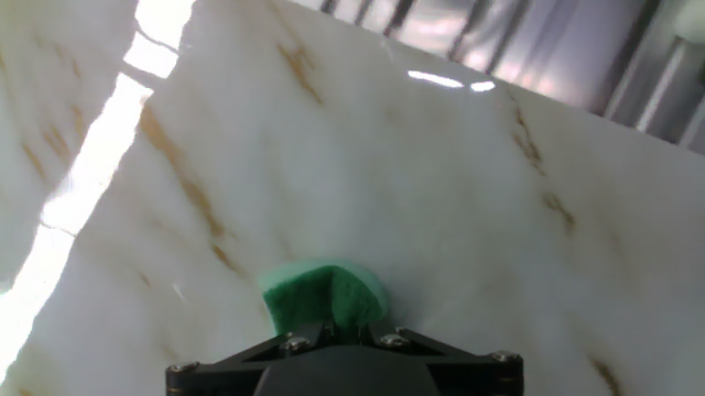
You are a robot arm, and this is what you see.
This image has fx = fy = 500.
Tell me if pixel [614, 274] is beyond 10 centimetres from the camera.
yep
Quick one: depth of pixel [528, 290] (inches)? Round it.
10 inches
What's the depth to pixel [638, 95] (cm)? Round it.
26 centimetres
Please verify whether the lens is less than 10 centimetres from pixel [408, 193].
nope
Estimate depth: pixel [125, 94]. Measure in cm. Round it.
30 centimetres
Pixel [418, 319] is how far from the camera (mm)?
266 millimetres
